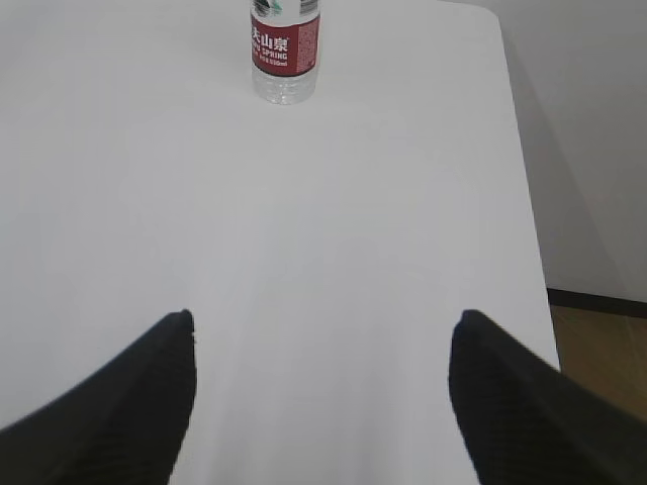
Between the surface at x=33, y=230 and the surface at x=531, y=380, how far is it in inches? -> 15.2 inches or so.
Find the bottle and give the pixel. -> x=285, y=52
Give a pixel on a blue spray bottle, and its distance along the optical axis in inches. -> There isn't a blue spray bottle in this view.
